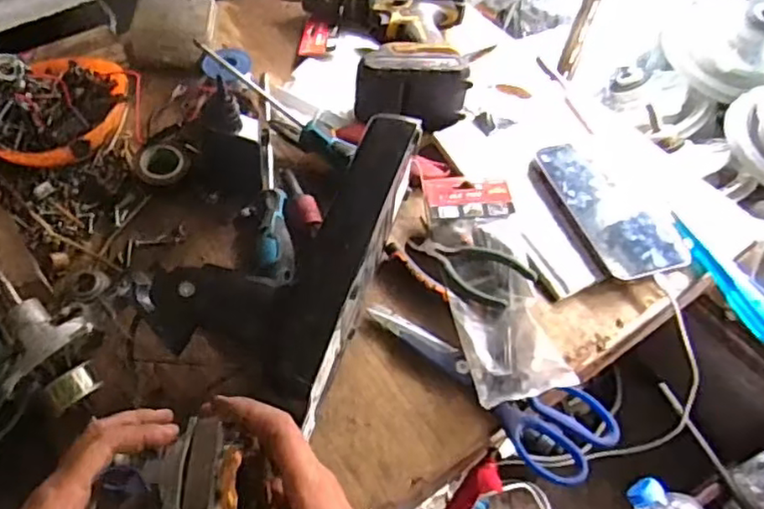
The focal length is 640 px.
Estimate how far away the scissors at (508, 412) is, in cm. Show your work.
Edge pixels: (371, 308), (578, 485)
Real span across the line of sight ≈ 21.8 cm
Span in the image = sqrt((578 - 371)^2 + (485 - 308)^2) = 272 px
Distance = focal length * real span / span in the image = 640 * 21.8 / 272 = 51.3 cm
